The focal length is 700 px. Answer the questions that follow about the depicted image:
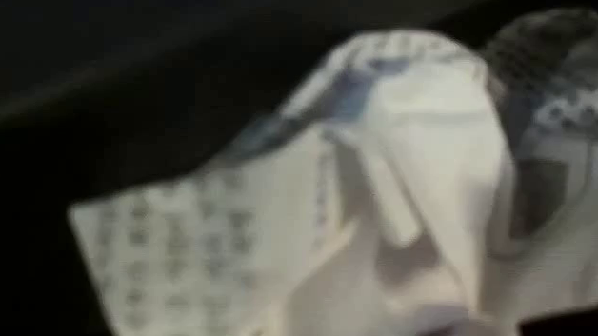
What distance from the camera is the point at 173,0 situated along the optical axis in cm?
7.3

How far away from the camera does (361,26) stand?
77mm

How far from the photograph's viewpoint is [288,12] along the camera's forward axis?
72 millimetres

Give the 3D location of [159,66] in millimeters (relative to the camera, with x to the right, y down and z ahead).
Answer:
(-15, -11, 74)

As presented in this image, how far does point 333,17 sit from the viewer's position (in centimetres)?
7.4

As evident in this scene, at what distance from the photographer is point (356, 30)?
0.255ft

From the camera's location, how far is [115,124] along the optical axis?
0.081m

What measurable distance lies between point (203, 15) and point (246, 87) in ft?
0.039

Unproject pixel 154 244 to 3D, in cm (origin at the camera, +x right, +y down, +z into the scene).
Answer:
(-1.7, 0.9, 8.2)

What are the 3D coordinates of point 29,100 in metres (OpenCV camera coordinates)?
(-0.030, -0.008, 0.075)

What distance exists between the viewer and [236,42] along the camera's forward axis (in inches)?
2.92

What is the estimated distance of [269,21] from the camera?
7.3 centimetres

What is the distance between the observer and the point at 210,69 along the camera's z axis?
7.7 centimetres

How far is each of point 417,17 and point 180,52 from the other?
0.086 feet
